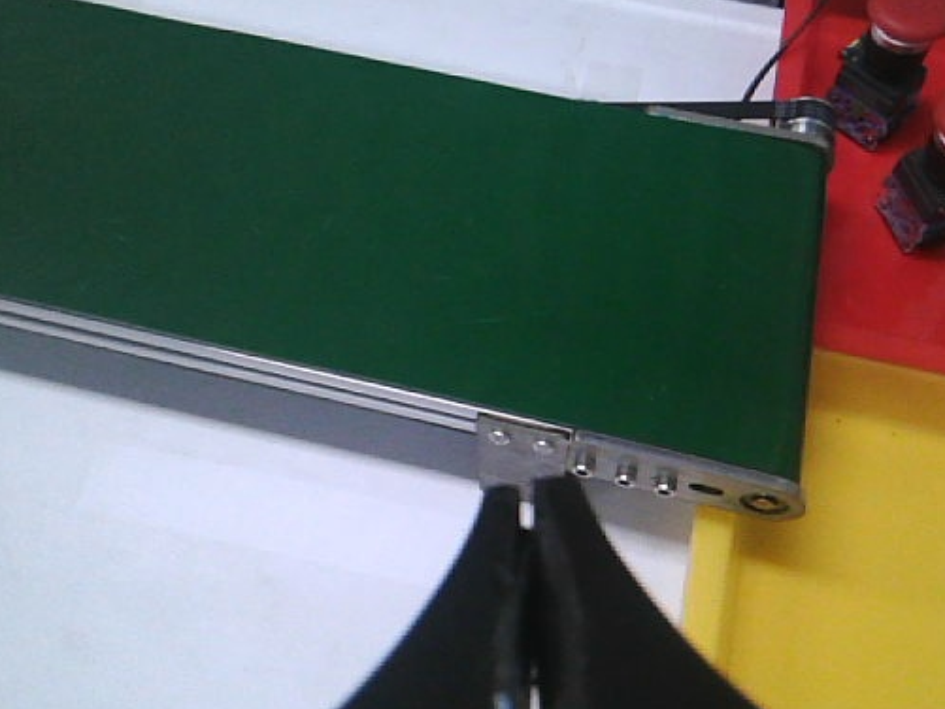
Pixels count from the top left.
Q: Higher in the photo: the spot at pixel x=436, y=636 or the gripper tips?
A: The gripper tips.
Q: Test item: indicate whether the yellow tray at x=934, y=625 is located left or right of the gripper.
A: Right.
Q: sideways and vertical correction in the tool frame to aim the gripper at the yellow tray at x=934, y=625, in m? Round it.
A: Right: 0.15 m; down: 0.16 m.
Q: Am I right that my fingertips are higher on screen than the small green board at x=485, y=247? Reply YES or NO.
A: NO.
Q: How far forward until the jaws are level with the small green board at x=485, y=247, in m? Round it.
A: Around 0.24 m.
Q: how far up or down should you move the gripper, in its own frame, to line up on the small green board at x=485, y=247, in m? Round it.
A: Down: 0.03 m.
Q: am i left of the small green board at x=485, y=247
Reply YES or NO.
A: NO.
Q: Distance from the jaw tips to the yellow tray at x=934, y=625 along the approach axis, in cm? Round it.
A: Around 19 cm.
